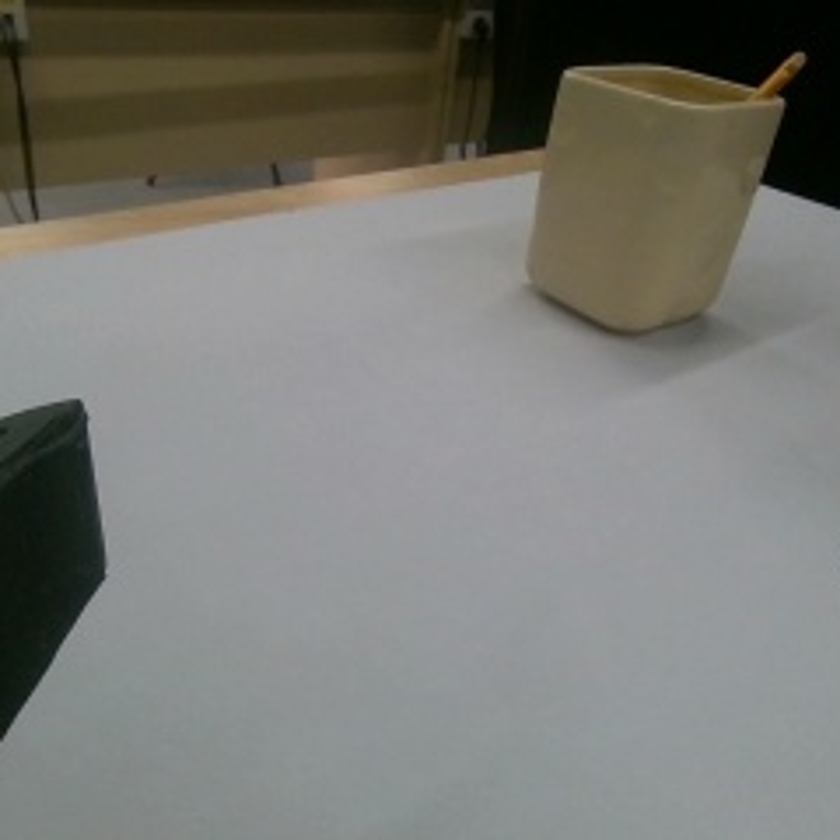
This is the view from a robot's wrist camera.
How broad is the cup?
~0.099 m

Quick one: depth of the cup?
~0.320 m

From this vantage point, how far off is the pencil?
~0.344 m

